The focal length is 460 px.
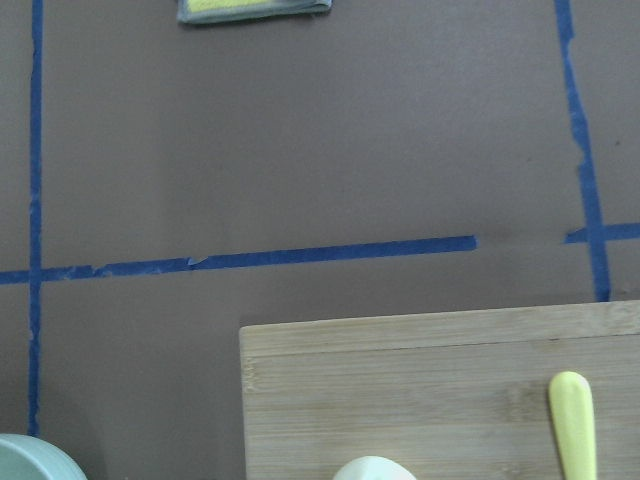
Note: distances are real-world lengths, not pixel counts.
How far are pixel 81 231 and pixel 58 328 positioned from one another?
2.93 inches

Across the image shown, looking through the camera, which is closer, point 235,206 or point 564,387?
point 564,387

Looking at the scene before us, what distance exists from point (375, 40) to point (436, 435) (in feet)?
0.880

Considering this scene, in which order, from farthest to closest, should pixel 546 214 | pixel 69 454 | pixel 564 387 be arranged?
pixel 69 454, pixel 546 214, pixel 564 387

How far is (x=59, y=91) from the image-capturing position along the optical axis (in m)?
0.369

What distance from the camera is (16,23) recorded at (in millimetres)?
383

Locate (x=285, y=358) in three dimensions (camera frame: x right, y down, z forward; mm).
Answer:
(-23, 78, 300)

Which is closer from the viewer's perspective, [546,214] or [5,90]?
[546,214]

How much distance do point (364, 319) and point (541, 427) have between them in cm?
12.0

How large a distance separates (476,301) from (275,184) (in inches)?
6.25

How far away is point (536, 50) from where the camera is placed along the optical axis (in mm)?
313

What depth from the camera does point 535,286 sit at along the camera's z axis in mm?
296

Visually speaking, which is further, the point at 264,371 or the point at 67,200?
the point at 67,200

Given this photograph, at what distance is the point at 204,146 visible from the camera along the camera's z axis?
344mm

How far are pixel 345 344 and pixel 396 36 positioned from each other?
21.8 cm

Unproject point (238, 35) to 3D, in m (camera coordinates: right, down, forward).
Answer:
(-0.063, -0.154, 0.350)

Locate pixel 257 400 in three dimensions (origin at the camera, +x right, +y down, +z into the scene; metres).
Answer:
(-0.041, 0.105, 0.299)

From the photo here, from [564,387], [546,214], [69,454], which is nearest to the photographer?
[564,387]

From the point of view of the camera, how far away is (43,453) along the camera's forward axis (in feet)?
0.941

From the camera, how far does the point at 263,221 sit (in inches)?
12.99

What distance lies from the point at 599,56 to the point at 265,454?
1.114 ft

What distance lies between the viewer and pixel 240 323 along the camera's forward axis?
32.4cm

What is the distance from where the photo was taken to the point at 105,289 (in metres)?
0.343
